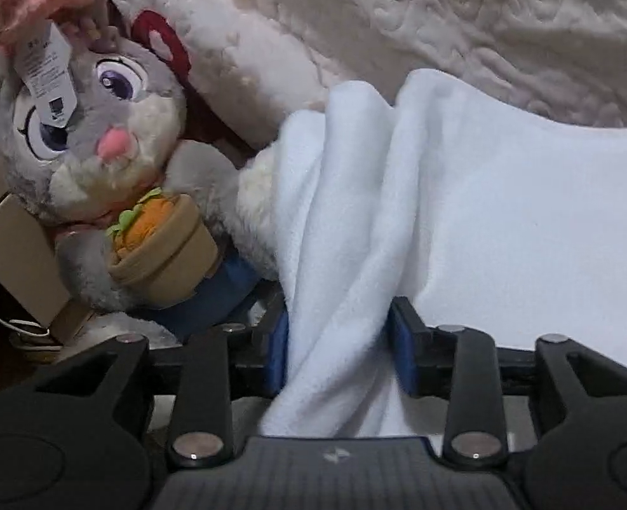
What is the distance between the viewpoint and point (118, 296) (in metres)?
0.396

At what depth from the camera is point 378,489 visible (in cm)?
5.8

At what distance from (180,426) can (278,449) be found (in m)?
0.016

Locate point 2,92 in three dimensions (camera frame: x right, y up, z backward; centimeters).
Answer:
(-30.5, 14.6, -37.2)

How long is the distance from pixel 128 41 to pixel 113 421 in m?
0.436

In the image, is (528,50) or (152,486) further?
(528,50)

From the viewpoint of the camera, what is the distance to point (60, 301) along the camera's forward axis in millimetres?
509

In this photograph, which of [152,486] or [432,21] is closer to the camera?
[152,486]

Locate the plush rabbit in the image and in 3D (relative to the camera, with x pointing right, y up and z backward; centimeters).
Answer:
[94,123], at (-18.4, 10.5, -35.9)

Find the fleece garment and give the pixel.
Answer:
(551, 237)

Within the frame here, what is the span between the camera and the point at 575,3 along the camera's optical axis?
27.0 centimetres

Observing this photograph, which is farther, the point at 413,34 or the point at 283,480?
the point at 413,34

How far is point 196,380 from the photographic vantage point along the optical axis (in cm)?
8.5

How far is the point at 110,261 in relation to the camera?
1.265ft

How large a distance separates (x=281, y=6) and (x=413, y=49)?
5.35 inches

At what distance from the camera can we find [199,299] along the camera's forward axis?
1.326ft

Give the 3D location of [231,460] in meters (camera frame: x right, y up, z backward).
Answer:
(-0.012, -0.030, -0.065)

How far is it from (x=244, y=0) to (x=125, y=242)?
0.258m

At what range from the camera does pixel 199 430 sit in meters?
0.069
